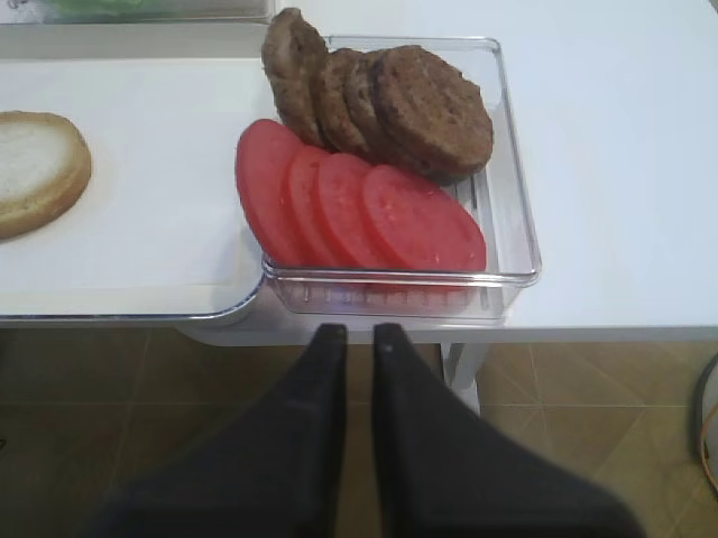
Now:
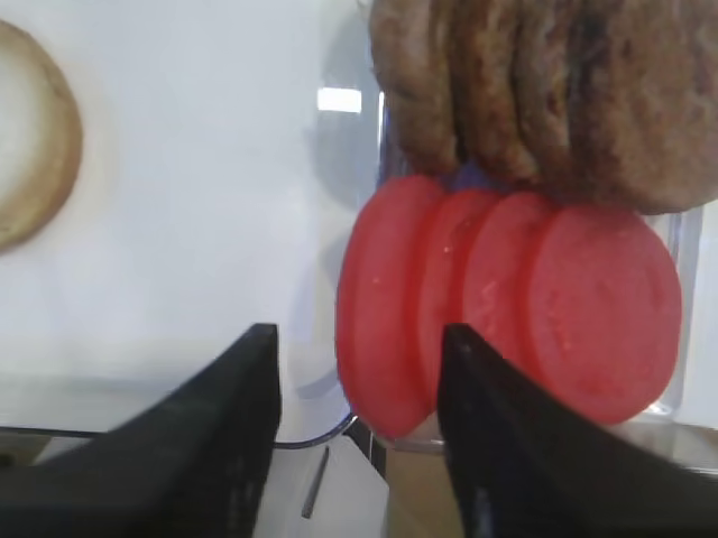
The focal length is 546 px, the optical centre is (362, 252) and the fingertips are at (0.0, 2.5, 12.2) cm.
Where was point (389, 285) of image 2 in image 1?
[267, 174]
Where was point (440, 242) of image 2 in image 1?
[304, 163]
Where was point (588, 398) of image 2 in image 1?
[416, 258]
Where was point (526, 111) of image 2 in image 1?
[351, 105]
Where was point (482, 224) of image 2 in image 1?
[330, 159]
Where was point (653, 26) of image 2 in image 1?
[410, 70]
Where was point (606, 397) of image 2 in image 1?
[430, 262]
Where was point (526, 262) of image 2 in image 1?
[361, 177]
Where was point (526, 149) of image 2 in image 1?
[355, 125]
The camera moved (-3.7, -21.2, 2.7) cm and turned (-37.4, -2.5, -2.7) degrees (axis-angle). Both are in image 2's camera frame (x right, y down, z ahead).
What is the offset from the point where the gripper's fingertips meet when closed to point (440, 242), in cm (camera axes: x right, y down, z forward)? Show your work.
Same point in image 1: (304, 163)
Lens distortion: small
Without the rotation = (304, 163) rotated by (37.4, 2.5, 2.7) degrees = (326, -329)
Shift in y = -329 - 242 = -571 px
Pixels from centre = -329 - 252 = -581 px
Depth = (focal length · move down - pixels from centre · move ahead) / shift = (546 · (-21.2) - (-581) · 2.7) / (-571) = (-11575.2 - (-1568.7)) / (-571) = -10006.5 / (-571) = 17.5 cm
Right of the camera = (x - centre x) · depth / focal length = (440 - 362) · 17.5 / 546 = 2.5 cm
Down from the camera = (y - centre y) · depth / focal length = (242 - 252) · 17.5 / 546 = -0.3 cm
Offset = (right, down, depth) - fingertips = (2.5, -0.3, 17.5) - (0.0, 2.5, 12.2) = (2.5, -2.8, 5.3) cm
Is that point where the fingertips would close? no
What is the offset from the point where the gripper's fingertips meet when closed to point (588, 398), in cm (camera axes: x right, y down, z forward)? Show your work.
Same point in image 1: (416, 258)
Lens distortion: small
Without the rotation = (416, 258) rotated by (37.4, 2.5, 2.7) degrees = (467, -153)
Shift in y = -153 - 398 = -551 px
Pixels from centre = -153 - 252 = -405 px
Depth = (focal length · move down - pixels from centre · move ahead) / shift = (546 · (-21.2) - (-405) · 2.7) / (-551) = (-11575.2 - (-1093.5)) / (-551) = -10481.7 / (-551) = 19.0 cm
Right of the camera = (x - centre x) · depth / focal length = (588 - 362) · 19.0 / 546 = 7.9 cm
Down from the camera = (y - centre y) · depth / focal length = (398 - 252) · 19.0 / 546 = 5.1 cm
Offset = (right, down, depth) - fingertips = (7.9, 5.1, 19.0) - (0.0, 2.5, 12.2) = (7.9, 2.6, 6.8) cm
Is that point where the fingertips would close? no
